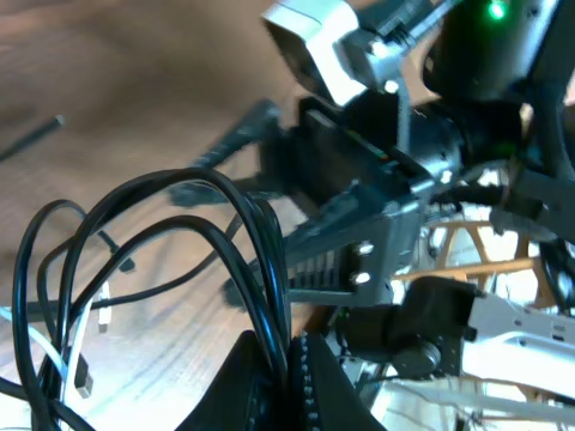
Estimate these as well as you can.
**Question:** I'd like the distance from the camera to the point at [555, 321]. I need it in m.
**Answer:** roughly 0.323 m

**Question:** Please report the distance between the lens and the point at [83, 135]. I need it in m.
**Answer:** roughly 0.314 m

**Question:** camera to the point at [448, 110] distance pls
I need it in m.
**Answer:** roughly 0.215 m

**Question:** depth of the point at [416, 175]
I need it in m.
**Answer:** roughly 0.175 m

